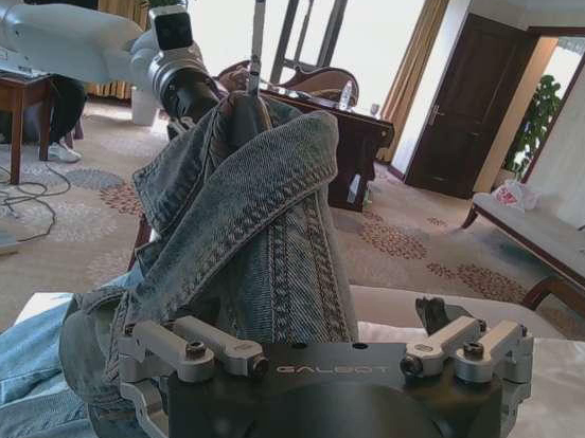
**Question:** farther from camera: the surface at (111,268) than the surface at (93,186)?
A. No
B. Yes
**Answer:** A. No

**Question:** Between the surface at (133,210) and the surface at (216,1), how far is it?
A. 5.1 feet
B. 10.6 feet
C. 7.4 feet
**Answer:** B. 10.6 feet

**Question:** Depth of the surface at (447,96) from the viewer?
A. 15.3 feet
B. 7.3 feet
**Answer:** A. 15.3 feet

**Question:** Figure out whether the surface at (133,210) or the surface at (472,36) is nearer the camera.
A. the surface at (133,210)
B. the surface at (472,36)
**Answer:** A. the surface at (133,210)

**Question:** Find the depth of the surface at (409,159).
A. 51.3 feet
B. 9.3 feet
C. 29.0 feet
D. 16.4 feet
**Answer:** D. 16.4 feet

**Question:** Tell me the distance between the camera and the surface at (216,1).
A. 7.7 feet
B. 30.2 feet
C. 15.2 feet
D. 3.9 feet
**Answer:** C. 15.2 feet

**Question:** Tell me how far it is between the surface at (111,268) and the surface at (93,186).
A. 3.1 feet
B. 5.9 feet
C. 11.3 feet
D. 21.8 feet
**Answer:** A. 3.1 feet

